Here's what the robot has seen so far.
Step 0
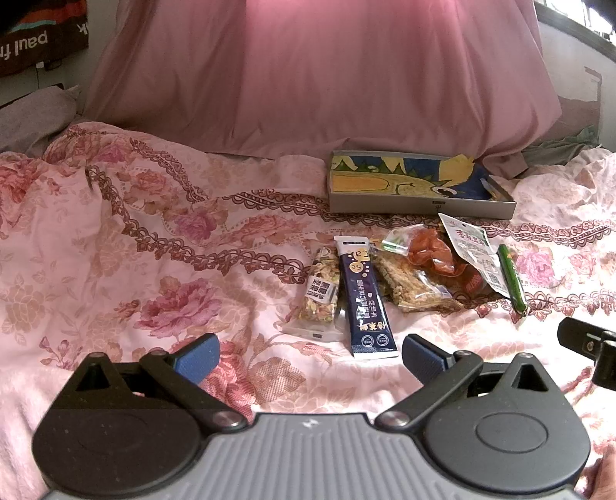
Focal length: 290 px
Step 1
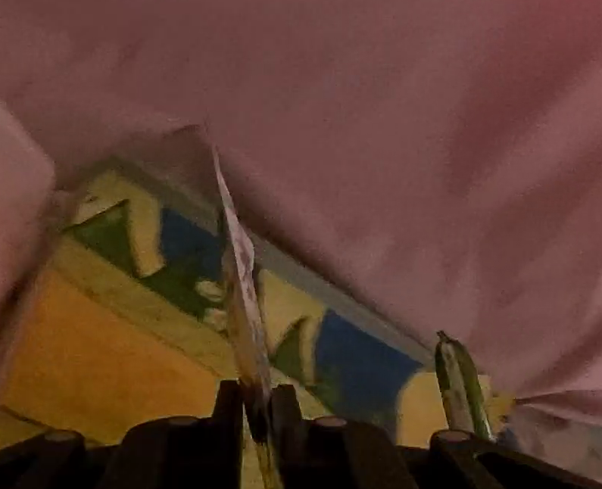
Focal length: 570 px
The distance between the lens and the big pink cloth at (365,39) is 42.7 cm.
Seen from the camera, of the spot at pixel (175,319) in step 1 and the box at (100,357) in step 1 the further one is the spot at pixel (175,319) in step 1.
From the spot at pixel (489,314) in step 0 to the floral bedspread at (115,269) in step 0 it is 54.4 cm.
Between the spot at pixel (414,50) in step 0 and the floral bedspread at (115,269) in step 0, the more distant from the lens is the spot at pixel (414,50) in step 0.
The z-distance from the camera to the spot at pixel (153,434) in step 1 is 9.4 cm.
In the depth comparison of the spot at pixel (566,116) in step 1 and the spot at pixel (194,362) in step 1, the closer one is the spot at pixel (194,362) in step 1.
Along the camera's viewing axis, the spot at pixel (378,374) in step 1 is 39.1 cm out.
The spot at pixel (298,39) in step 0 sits 57.6 cm from the camera.
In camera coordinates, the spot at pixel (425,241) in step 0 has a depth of 35.6 cm.
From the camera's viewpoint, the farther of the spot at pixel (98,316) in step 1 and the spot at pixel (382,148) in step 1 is the spot at pixel (382,148) in step 1.
